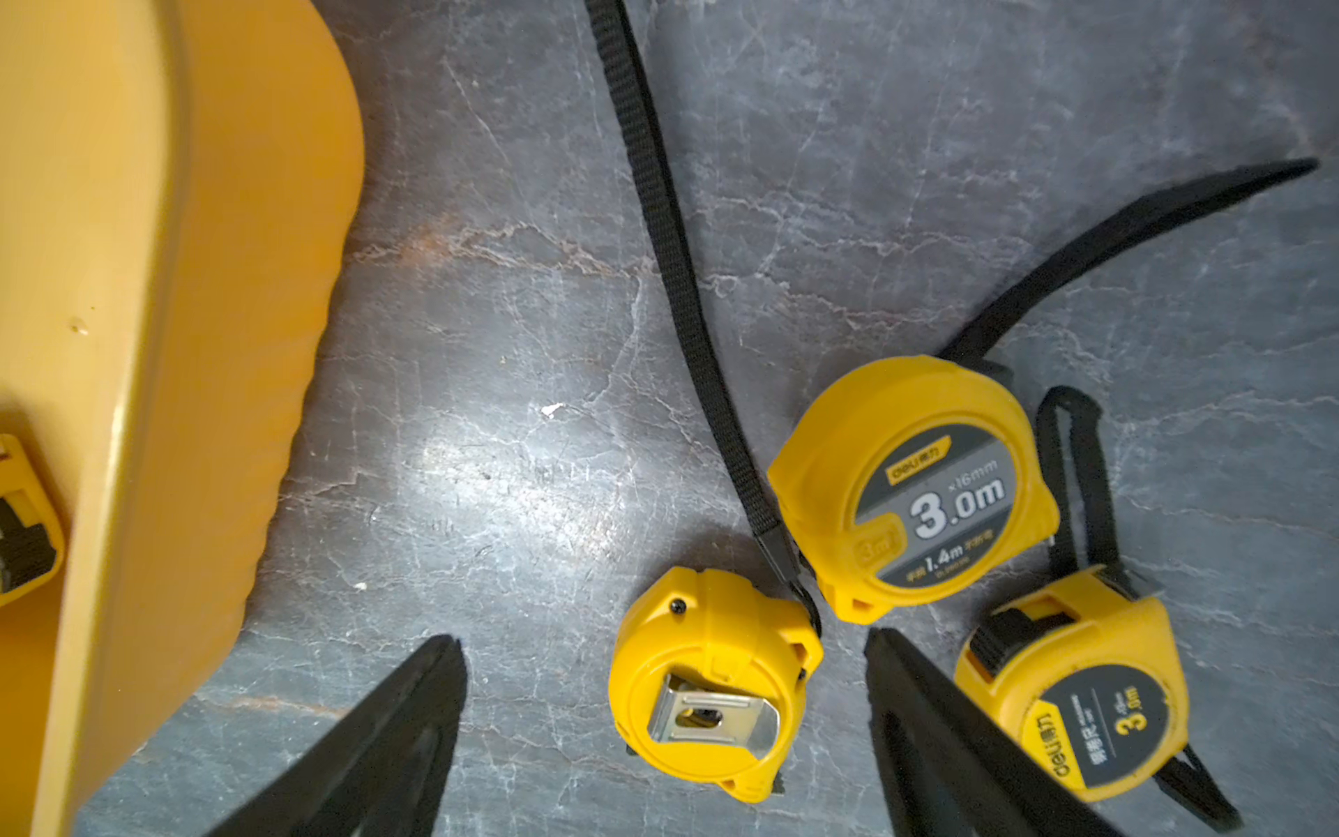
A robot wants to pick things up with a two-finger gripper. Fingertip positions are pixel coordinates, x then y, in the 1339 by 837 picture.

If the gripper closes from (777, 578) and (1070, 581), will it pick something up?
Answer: No

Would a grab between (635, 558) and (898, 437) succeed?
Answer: No

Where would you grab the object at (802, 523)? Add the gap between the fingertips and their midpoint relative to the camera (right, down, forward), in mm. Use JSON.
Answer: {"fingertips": [[750, 531], [1030, 389]], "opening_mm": 83, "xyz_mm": [63, 16, 133]}

